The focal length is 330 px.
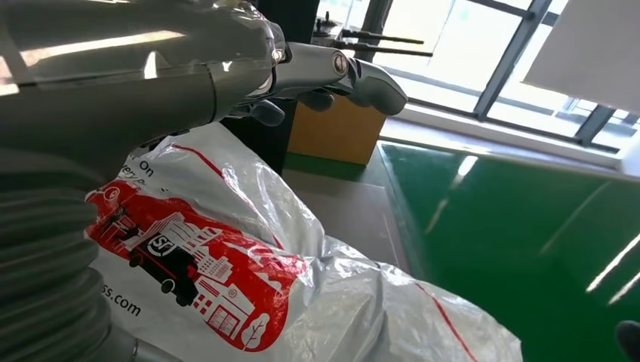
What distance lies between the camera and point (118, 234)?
17.2 centimetres

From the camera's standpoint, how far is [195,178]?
0.214 metres

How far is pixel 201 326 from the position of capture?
6.02 inches

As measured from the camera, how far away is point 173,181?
21.0cm

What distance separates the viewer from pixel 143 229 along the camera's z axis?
6.92 inches

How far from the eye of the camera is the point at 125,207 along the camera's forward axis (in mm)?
182

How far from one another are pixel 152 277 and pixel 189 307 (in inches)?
0.99

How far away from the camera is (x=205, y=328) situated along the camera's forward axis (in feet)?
0.501

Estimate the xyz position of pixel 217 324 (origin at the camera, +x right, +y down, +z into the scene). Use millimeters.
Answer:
(-49, 66, 153)

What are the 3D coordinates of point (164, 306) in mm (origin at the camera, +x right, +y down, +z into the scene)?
(-77, 60, 157)

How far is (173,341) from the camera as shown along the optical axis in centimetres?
15.1

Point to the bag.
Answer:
(227, 257)
